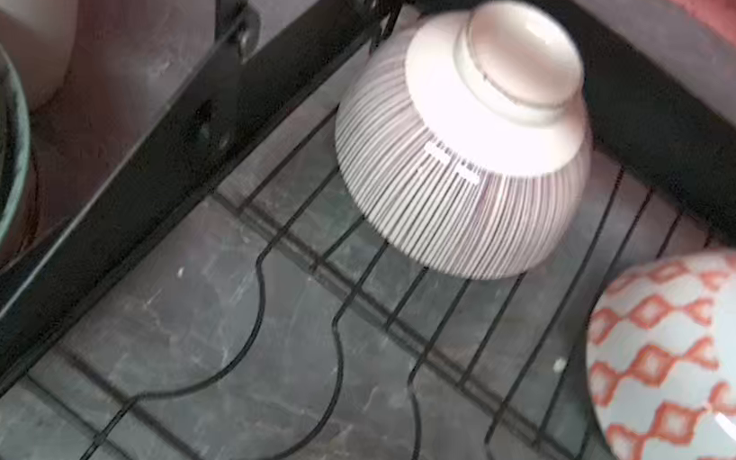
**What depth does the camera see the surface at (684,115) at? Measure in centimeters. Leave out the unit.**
29.2

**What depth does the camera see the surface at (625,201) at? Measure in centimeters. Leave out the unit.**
31.4

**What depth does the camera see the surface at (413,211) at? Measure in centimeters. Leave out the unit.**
23.3

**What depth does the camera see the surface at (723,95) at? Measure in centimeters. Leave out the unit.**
39.6

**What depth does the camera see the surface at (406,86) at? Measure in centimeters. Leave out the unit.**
23.2

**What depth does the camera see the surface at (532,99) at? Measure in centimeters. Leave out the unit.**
22.3

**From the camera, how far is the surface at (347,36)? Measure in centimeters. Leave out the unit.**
27.6

